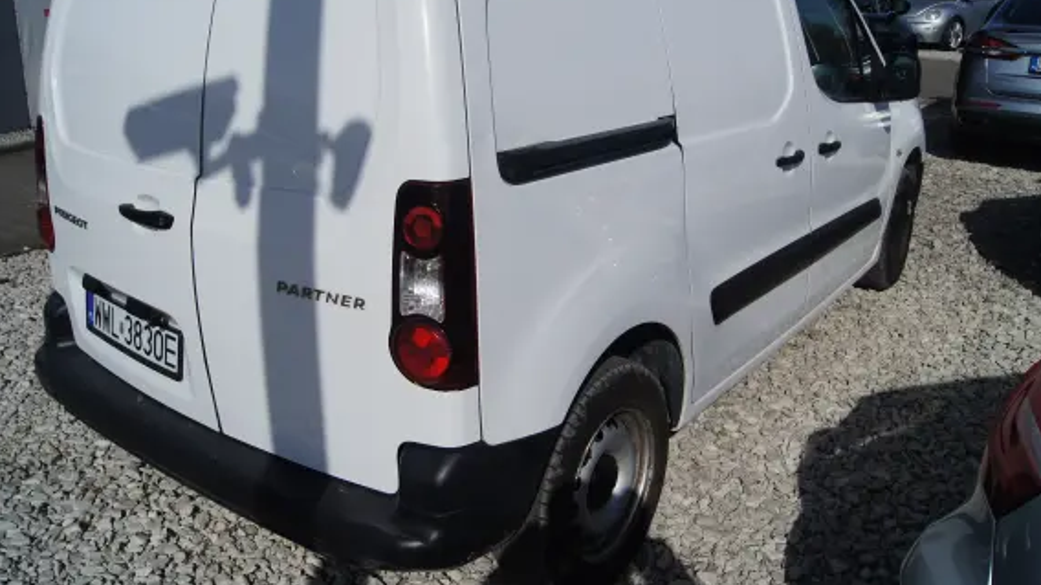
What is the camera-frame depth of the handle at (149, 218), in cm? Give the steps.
Edge pixels: (118, 209), (174, 221)
Physical size across the line of sight ≈ 14.3 cm
Apparent size = √((174 - 118)² + (221 - 209)²) = 57 px
Focal length ≈ 880 px
Depth = focal length × physical size / apparent size = 880 × 14.3 / 57 = 220.8 cm
